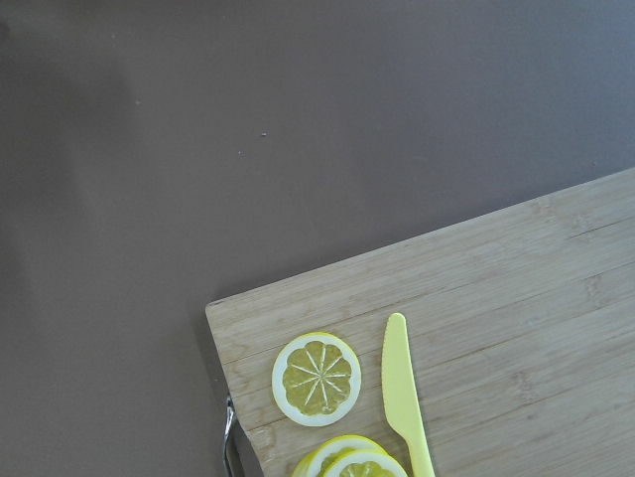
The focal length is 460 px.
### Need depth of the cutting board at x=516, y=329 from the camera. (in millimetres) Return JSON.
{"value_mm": 316}

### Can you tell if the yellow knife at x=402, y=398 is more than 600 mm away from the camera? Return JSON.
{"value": false}

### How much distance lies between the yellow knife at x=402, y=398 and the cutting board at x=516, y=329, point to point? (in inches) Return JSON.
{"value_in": 3.6}

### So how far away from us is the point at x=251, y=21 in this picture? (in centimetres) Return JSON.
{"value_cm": 34.0}

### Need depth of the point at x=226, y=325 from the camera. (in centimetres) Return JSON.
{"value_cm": 29.9}

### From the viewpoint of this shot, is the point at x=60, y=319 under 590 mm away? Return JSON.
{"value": true}

